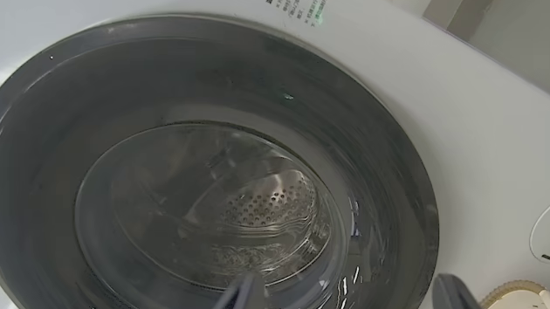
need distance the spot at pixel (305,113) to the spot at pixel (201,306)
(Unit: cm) 31.1
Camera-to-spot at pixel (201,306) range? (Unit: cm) 54.5
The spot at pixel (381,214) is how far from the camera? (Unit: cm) 41.3
